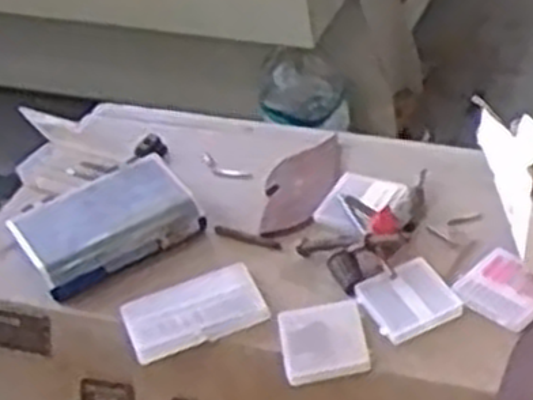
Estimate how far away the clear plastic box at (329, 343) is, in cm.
66.6
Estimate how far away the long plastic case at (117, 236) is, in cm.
75.3
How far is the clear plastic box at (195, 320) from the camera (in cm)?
69.6
